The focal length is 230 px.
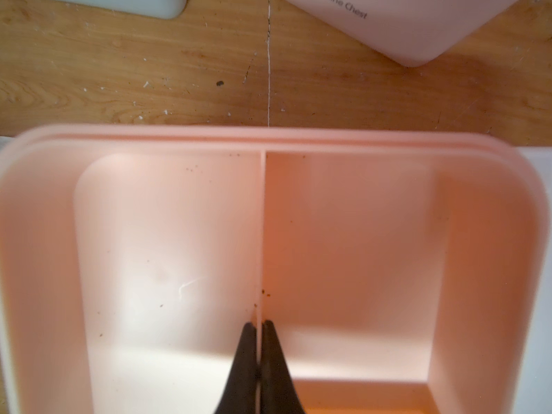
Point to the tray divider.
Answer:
[262, 233]

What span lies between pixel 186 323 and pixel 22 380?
5.9 cm

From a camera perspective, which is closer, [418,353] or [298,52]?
[418,353]

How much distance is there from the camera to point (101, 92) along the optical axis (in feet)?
0.748

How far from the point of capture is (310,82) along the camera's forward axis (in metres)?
0.235

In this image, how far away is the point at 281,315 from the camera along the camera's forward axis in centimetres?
12.1

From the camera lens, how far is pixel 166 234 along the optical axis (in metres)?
0.106

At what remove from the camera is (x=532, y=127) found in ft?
0.806

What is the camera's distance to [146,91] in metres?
0.230

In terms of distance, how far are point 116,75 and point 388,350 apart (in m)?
0.312

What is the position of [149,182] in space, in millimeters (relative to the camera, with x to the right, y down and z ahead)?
(-56, -10, 99)

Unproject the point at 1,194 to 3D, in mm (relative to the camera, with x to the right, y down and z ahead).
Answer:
(-85, -4, 66)

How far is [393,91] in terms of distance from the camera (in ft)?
0.781

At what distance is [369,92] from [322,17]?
81 mm

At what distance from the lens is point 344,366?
12.6 cm

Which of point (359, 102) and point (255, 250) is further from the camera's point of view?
point (359, 102)

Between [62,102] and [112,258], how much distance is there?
230mm

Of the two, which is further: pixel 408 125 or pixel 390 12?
pixel 408 125
